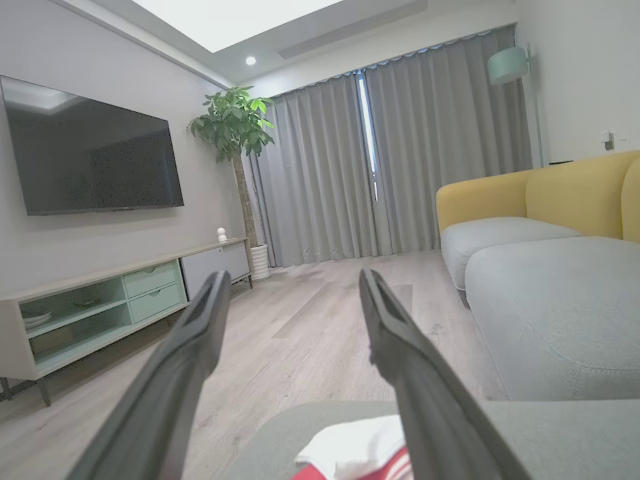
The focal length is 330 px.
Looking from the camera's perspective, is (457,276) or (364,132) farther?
(364,132)

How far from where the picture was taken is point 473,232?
6.709 ft

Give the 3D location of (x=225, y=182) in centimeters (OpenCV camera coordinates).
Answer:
(-101.8, -62.2, 347.1)

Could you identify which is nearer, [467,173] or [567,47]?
[567,47]

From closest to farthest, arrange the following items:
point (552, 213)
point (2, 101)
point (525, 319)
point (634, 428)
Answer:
1. point (634, 428)
2. point (525, 319)
3. point (2, 101)
4. point (552, 213)

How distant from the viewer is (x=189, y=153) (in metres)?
2.97

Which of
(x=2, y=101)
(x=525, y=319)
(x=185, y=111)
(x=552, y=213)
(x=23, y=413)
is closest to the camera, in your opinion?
(x=525, y=319)

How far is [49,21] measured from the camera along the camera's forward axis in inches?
72.90

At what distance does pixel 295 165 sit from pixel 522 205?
2.38m

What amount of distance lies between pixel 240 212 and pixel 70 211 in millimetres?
1985

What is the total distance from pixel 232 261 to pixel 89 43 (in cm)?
187.2

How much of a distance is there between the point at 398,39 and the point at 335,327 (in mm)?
3138

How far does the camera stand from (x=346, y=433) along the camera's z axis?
1.070 ft

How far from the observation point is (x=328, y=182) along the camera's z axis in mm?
3881

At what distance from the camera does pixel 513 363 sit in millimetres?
735

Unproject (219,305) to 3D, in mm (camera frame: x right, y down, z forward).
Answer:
(-28, 18, 87)

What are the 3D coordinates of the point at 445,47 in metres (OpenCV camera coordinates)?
(1.256, -1.942, 3.425)

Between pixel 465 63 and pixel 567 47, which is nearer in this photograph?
pixel 567 47

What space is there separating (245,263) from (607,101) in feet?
9.00

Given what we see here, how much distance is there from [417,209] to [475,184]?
3.189ft

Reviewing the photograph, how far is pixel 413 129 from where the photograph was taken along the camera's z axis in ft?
11.75

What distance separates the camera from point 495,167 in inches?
135.12

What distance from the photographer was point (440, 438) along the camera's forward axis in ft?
0.20
